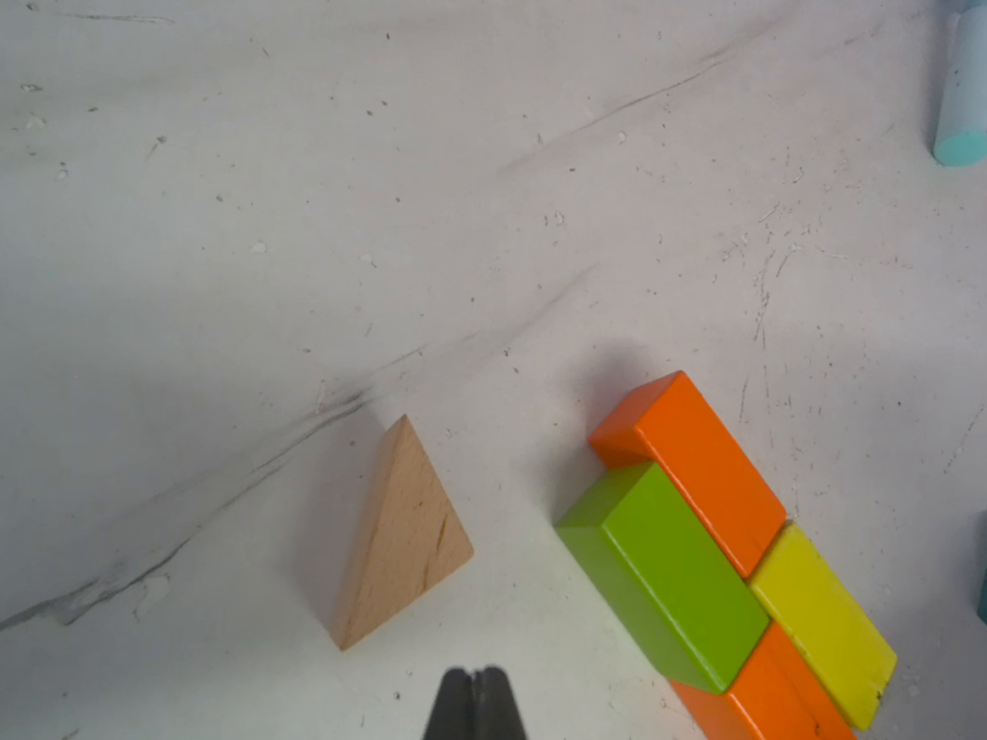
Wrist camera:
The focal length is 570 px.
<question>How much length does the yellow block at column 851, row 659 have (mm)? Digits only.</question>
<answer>60</answer>
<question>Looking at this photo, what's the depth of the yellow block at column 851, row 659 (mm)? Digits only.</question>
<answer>189</answer>
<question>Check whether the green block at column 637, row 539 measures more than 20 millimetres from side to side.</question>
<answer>Yes.</answer>
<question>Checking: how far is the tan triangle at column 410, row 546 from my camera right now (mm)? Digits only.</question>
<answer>148</answer>
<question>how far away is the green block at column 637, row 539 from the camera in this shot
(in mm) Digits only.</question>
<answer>171</answer>
